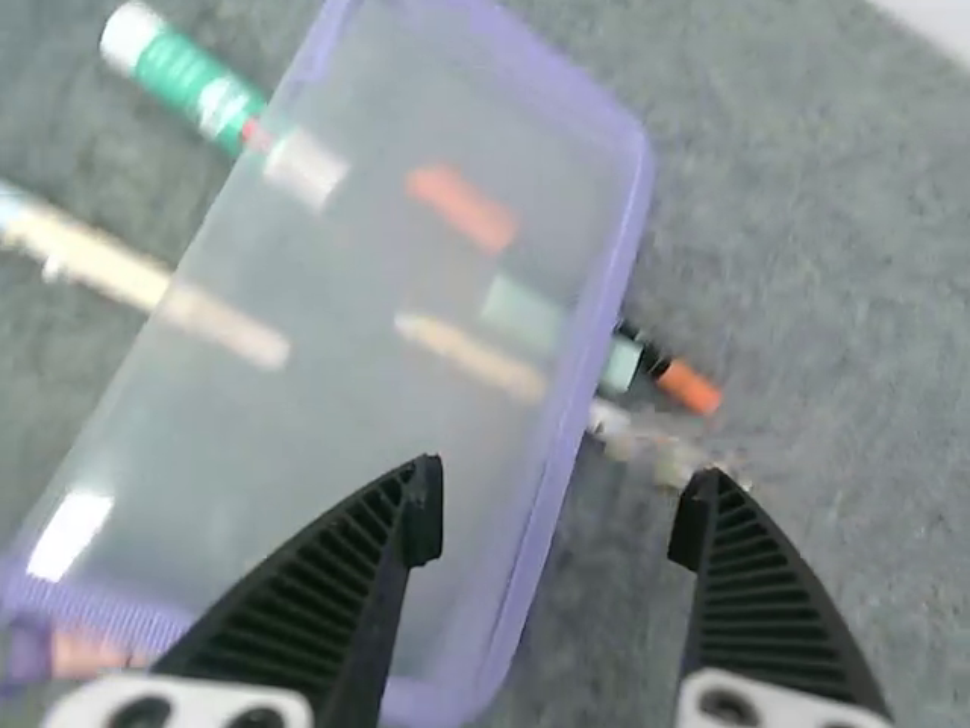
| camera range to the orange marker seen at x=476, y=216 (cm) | 25 |
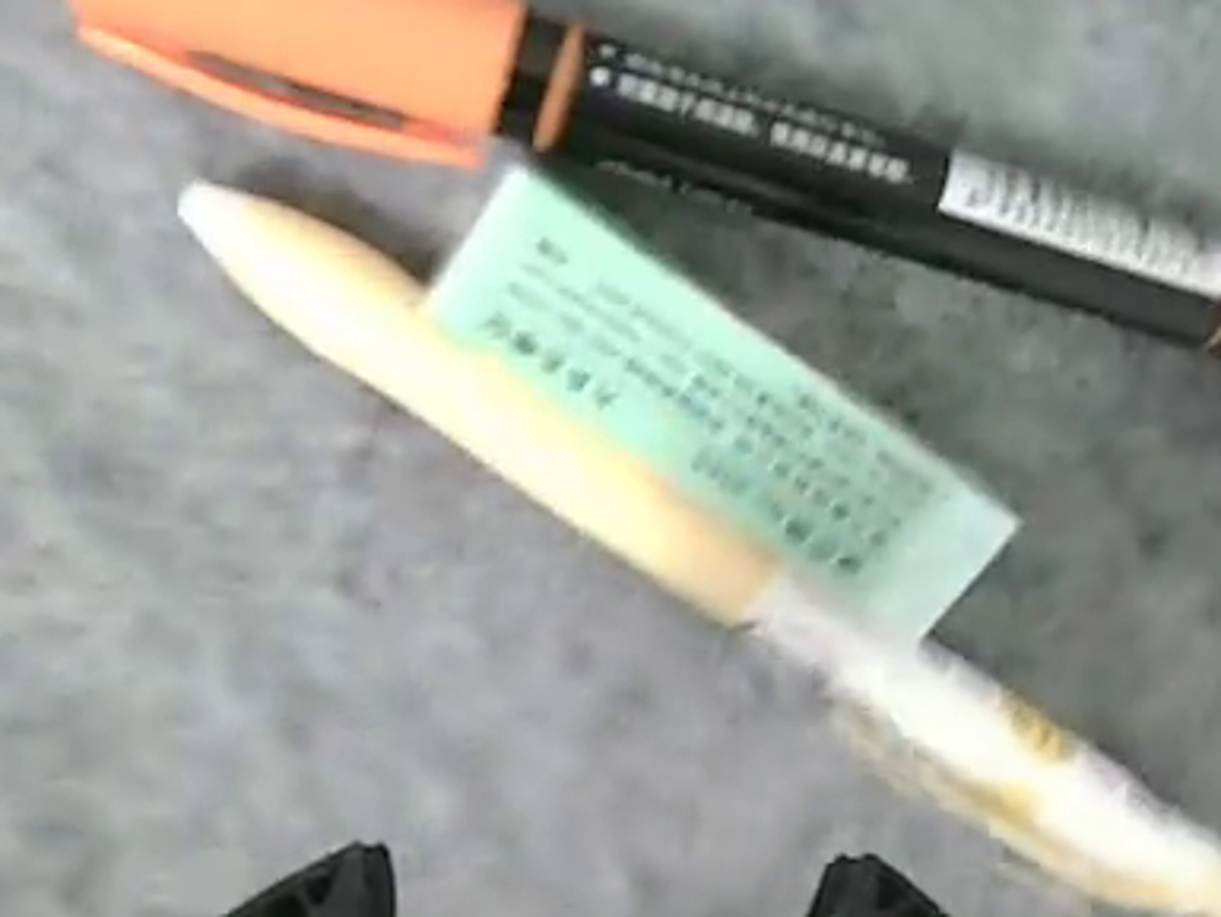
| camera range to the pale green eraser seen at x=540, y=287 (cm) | 13 |
